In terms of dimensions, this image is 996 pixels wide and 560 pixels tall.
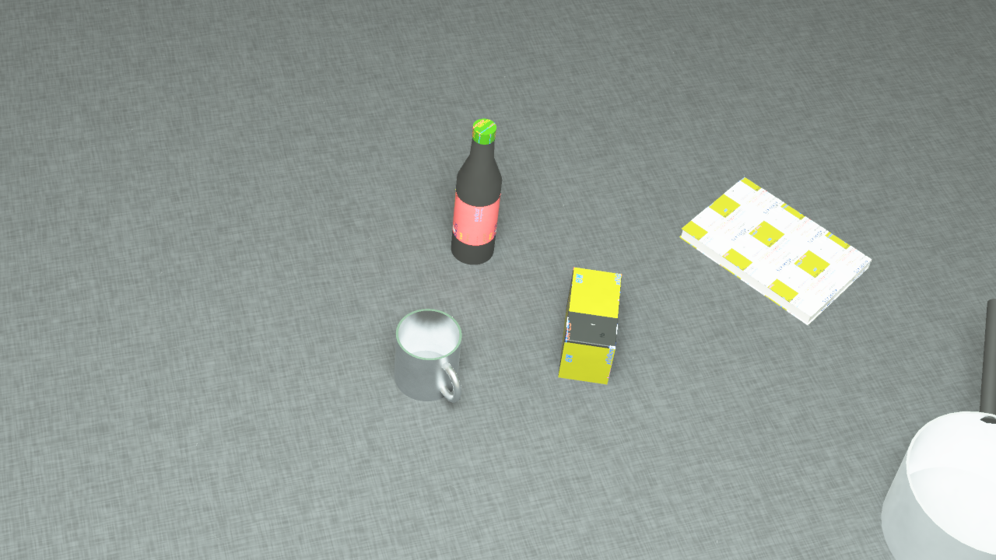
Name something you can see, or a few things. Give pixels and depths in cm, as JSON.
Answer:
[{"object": "book", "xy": [776, 250], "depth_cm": 202.6}, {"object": "box", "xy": [590, 326], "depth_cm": 182.8}]

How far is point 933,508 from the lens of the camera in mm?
1778

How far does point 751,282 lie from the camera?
200.0 centimetres

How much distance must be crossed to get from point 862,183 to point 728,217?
243 millimetres

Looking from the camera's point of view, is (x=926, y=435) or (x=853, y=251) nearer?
(x=926, y=435)

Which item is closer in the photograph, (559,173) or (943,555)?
(943,555)

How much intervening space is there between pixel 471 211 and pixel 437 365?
24.0 centimetres

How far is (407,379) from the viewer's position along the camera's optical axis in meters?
1.806

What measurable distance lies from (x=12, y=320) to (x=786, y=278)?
103.5 centimetres

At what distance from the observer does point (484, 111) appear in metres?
2.194

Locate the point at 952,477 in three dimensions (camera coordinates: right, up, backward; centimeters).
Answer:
(57.0, -24.8, -181.1)

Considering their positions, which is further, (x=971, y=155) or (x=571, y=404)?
(x=971, y=155)

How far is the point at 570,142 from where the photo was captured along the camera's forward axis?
2164 millimetres

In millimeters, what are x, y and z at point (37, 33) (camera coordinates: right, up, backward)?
(-712, 381, -2229)

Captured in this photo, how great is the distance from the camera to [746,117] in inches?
87.94

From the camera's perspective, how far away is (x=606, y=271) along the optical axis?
1999mm

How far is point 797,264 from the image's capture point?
2.012 m

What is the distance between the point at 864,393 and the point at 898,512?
0.230 meters
